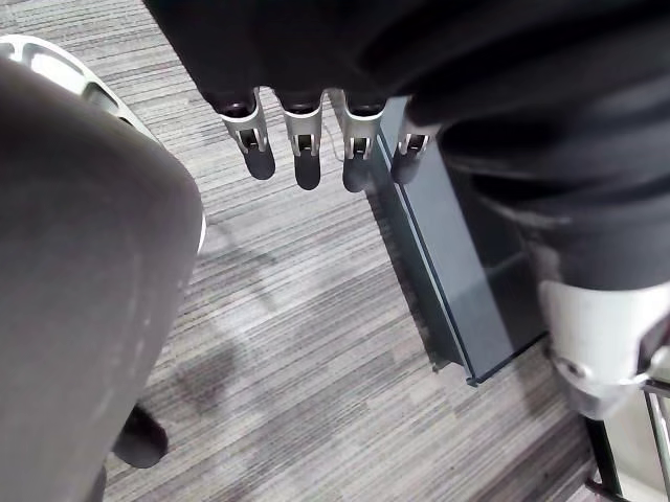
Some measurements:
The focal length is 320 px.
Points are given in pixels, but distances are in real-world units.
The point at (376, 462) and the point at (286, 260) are 17.4 inches apart.
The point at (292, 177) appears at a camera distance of 23.1 inches.
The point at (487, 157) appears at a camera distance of 2.6 inches.
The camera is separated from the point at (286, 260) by 23.0 inches.
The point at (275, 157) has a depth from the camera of 22.7 inches.
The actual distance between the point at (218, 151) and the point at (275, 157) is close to 3.8 inches.
